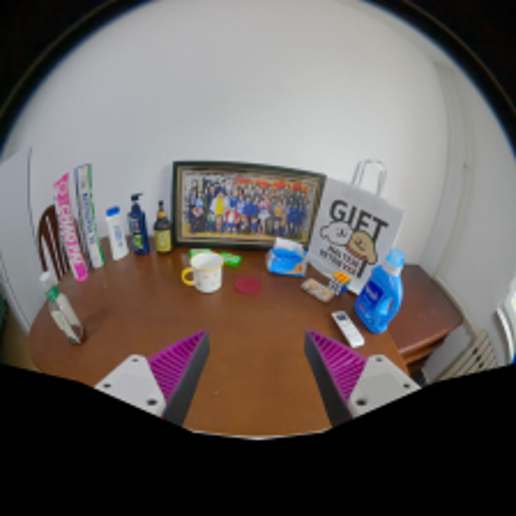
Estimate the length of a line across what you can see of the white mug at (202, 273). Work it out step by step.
Real size ≈ 11.1 cm
Edges: (202, 254), (202, 291)
Apparent size = 291 - 254 = 37 px
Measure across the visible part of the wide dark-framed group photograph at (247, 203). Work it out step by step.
Real size ≈ 32.8 cm
Edges: (246, 247), (249, 164)
Apparent size = √((249 - 246)² + (247 - 164)²) = 83 px
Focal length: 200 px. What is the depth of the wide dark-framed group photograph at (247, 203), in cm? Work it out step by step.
Depth = focal length · real size / apparent size = 200 · 32.8 / 83 = 79.0 cm
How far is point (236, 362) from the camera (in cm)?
39.6
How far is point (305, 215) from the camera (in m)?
0.810
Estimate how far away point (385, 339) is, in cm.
47.5
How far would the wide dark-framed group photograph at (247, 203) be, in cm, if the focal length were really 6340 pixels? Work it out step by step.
Depth = focal length · real size / apparent size = 6340 · 32.8 / 83 = 2505.4 cm
